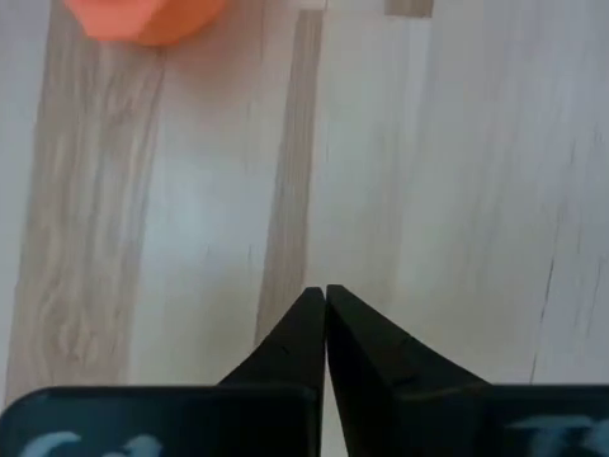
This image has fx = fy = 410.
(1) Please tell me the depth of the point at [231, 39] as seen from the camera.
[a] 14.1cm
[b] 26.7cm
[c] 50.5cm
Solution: [a]
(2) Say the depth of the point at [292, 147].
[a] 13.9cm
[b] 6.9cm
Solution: [a]
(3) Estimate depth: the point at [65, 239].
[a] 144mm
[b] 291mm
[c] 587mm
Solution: [a]
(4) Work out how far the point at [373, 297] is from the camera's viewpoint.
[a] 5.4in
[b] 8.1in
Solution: [a]
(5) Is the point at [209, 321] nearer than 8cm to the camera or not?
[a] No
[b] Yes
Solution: [a]
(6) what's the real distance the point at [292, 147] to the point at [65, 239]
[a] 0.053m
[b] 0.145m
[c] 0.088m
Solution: [c]
